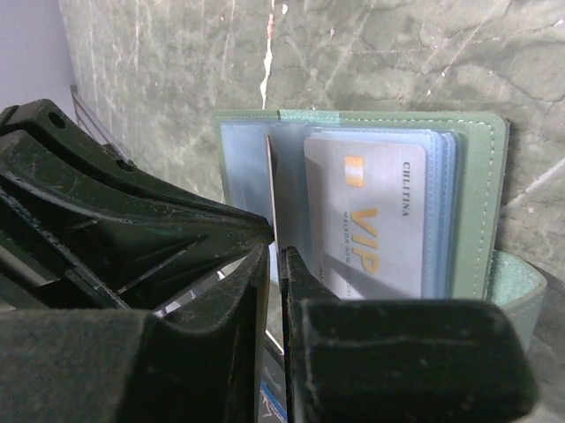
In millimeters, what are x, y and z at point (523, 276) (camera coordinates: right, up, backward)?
(68, -19, -99)

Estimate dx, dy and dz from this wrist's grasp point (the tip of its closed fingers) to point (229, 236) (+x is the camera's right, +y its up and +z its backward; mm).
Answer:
(-27, 3, -24)

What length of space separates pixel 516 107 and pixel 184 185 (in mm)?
256

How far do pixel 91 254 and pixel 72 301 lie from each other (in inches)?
0.91

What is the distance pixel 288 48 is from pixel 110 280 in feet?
0.432

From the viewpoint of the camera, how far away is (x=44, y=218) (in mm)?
131

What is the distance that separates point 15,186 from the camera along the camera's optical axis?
120 millimetres

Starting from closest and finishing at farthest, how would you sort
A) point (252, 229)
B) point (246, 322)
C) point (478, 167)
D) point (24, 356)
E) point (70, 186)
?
point (24, 356) → point (246, 322) → point (478, 167) → point (70, 186) → point (252, 229)

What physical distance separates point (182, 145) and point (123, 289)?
0.148m

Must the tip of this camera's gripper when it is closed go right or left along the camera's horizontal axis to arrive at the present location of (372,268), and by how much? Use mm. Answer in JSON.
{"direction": "right", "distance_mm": 35}

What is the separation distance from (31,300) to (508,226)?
0.175 m

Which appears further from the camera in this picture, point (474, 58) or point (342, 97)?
point (342, 97)

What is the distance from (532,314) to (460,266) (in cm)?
2.3

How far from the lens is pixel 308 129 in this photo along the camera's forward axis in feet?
0.482

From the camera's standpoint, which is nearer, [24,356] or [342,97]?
[24,356]

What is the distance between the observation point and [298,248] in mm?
169

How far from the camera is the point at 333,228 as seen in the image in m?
0.145

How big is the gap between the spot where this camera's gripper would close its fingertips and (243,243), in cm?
3.8

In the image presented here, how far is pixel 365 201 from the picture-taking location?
0.126m

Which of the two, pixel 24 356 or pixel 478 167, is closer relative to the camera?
pixel 24 356

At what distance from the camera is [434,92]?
0.108 m

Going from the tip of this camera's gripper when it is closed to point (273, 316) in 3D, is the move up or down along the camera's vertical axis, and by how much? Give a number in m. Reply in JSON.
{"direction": "down", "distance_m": 0.056}

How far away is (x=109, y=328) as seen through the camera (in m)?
0.033

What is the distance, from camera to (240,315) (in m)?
0.078

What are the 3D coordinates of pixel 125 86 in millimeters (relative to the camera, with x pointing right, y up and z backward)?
(-167, 125, -353)

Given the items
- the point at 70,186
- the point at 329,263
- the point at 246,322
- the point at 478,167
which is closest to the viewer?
the point at 246,322

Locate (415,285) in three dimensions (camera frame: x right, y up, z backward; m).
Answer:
(0.043, -0.026, -0.119)
